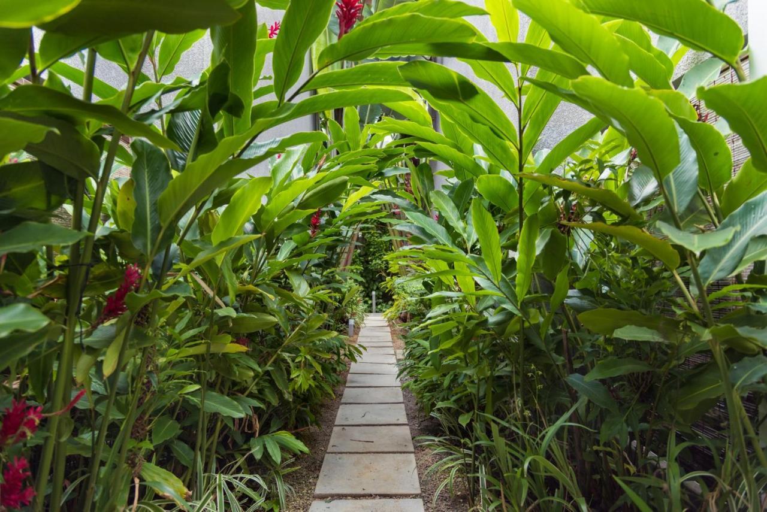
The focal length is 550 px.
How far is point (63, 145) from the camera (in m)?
1.362
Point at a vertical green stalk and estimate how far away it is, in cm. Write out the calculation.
Pixel: (522, 225)
Opposite edges: (519, 81), (522, 407)
Span in pixels = √((522 − 519)² + (407 − 81)²) = 326 px
Physical span ≈ 136.8 cm
Depth = focal length × physical span ÷ span in pixels = 550 × 136.8 ÷ 326 = 230.8 cm
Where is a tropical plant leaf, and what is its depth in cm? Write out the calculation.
Pixel: (586, 192)
Opposite edges: (521, 174), (640, 217)
Span in pixels = √((640 − 521)² + (217 − 174)²) = 127 px
Physical span ≈ 38.5 cm
Depth = focal length × physical span ÷ span in pixels = 550 × 38.5 ÷ 127 = 166.7 cm
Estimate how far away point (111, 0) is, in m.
1.153
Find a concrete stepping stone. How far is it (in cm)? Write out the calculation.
Pixel: (368, 475)
Opposite edges: (317, 478), (417, 473)
Span in pixels = √((417 − 317)² + (478 − 473)²) = 100 px
Physical span ≈ 66.5 cm
Depth = focal length × physical span ÷ span in pixels = 550 × 66.5 ÷ 100 = 365.8 cm
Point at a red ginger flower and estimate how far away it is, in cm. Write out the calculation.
Pixel: (120, 295)
Opposite edges: (100, 324), (138, 266)
Span in pixels = √((138 − 100)² + (324 − 266)²) = 69 px
Physical span ≈ 19.2 cm
Depth = focal length × physical span ÷ span in pixels = 550 × 19.2 ÷ 69 = 153.0 cm
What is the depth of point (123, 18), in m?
1.183
